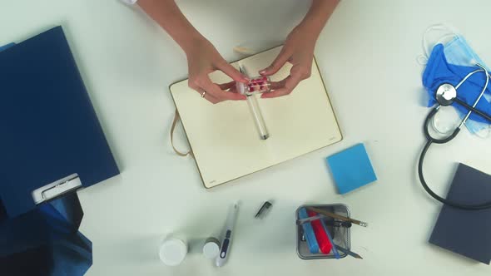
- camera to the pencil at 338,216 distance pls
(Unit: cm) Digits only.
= 75.4
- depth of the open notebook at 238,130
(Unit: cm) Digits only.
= 82.8
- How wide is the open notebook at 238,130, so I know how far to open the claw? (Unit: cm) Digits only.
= 27.9
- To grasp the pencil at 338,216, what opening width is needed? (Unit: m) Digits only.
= 0.007
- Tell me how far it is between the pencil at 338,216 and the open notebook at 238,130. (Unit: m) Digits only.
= 0.241
